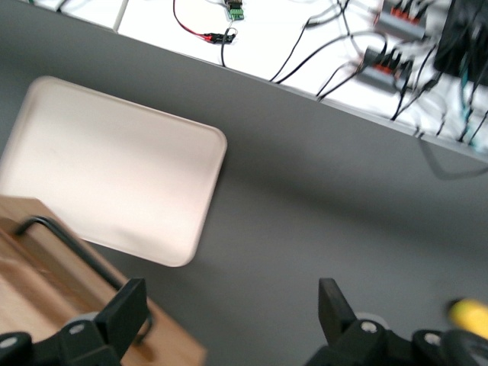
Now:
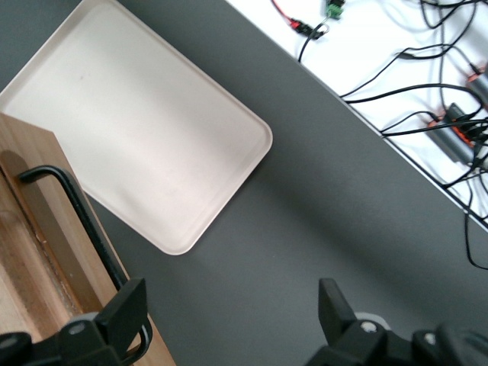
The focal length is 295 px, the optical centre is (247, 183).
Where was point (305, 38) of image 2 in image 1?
[220, 45]
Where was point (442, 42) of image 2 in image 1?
[338, 1]
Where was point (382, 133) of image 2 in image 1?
[317, 96]
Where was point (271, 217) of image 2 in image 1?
[249, 203]
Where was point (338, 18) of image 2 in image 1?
[242, 18]
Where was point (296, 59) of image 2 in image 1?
[220, 65]
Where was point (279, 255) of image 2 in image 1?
[269, 233]
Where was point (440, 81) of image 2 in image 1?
[348, 32]
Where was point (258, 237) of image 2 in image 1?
[245, 224]
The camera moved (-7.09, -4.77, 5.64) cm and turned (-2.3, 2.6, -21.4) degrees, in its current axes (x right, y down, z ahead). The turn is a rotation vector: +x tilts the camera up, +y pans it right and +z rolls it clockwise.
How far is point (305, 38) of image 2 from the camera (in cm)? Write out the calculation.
Match in image 1: (220, 45)
Lens distortion: small
With the camera's turn undone = (220, 45) rotated by (2.3, -2.6, 21.4) degrees = (262, 28)
Shift in x = 262 - 305 = -43 px
Pixels from centre = 262 - 247 = 15 px
Depth = (focal length * move right - pixels from centre * move ahead) / shift = (295 * (-7.09) - 15 * 5.64) / (-43) = (-2091.55 - 84.6) / (-43) = -2176.15 / (-43) = 50.6 cm
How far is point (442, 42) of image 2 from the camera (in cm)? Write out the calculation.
Match in image 1: (338, 1)
Lens distortion: small
With the camera's turn undone = (338, 1) rotated by (2.3, -2.6, 21.4) degrees = (388, 32)
Shift in x = 388 - 442 = -54 px
Pixels from centre = 388 - 247 = 141 px
Depth = (focal length * move right - pixels from centre * move ahead) / shift = (295 * (-7.09) - 141 * 5.64) / (-54) = (-2091.55 - 795.24) / (-54) = -2886.79 / (-54) = 53.5 cm
